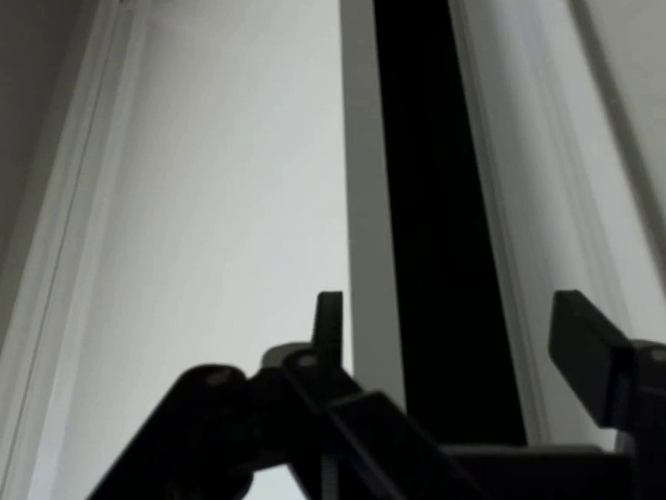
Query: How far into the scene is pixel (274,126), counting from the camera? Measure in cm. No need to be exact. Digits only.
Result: 62
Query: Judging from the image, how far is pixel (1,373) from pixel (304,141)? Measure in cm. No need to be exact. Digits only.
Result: 68
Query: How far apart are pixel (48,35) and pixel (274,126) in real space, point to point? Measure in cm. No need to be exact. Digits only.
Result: 104
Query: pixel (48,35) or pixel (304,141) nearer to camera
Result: pixel (304,141)
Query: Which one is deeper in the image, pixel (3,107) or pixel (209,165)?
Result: pixel (3,107)
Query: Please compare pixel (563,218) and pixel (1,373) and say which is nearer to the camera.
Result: pixel (563,218)
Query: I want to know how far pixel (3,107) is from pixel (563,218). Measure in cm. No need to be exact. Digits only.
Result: 124
